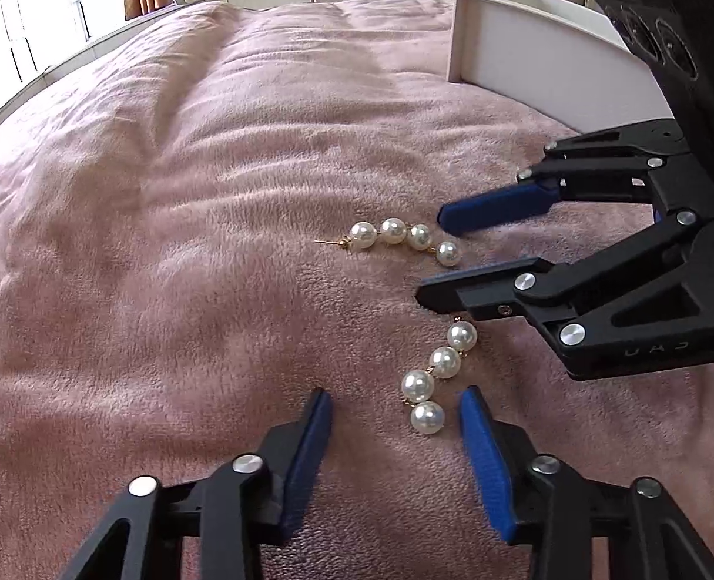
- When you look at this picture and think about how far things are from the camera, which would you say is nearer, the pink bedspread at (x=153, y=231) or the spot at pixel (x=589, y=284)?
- The spot at pixel (x=589, y=284).
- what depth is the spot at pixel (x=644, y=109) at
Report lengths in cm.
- It's 18.5 cm away.
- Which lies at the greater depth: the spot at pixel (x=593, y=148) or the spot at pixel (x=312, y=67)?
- The spot at pixel (x=312, y=67) sits farther back.
